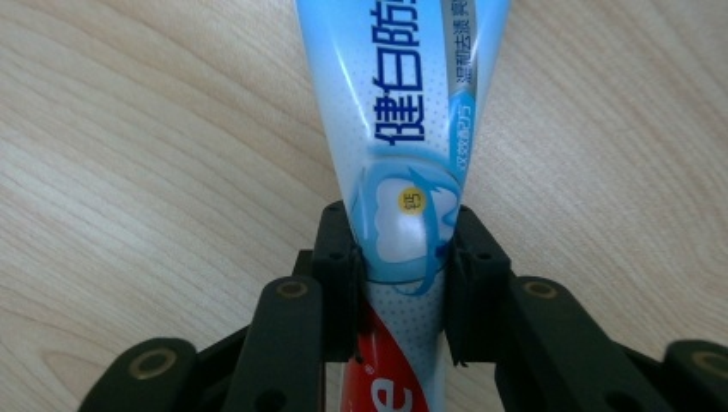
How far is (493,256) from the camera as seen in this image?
0.073 meters

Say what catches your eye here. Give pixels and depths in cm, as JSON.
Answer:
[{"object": "toothpaste tube", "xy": [399, 155], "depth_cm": 7.4}]

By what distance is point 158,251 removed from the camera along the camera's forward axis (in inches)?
4.93

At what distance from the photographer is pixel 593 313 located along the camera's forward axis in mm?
127

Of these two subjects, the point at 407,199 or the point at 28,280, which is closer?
the point at 407,199

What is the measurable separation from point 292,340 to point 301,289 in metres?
0.014

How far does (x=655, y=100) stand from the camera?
0.114 meters

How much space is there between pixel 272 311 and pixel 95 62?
10.6 cm

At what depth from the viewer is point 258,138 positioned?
118 millimetres

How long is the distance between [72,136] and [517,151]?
0.143 m

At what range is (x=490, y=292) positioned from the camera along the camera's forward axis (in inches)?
2.88

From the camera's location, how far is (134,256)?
126 millimetres

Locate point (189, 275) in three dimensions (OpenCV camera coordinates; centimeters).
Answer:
(-5.9, 2.4, 12.6)

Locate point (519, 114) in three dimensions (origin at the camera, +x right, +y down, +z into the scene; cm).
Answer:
(4.9, -2.9, 11.6)

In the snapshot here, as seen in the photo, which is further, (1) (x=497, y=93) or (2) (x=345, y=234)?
(1) (x=497, y=93)

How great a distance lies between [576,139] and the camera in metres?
0.117

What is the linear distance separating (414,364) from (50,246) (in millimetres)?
128
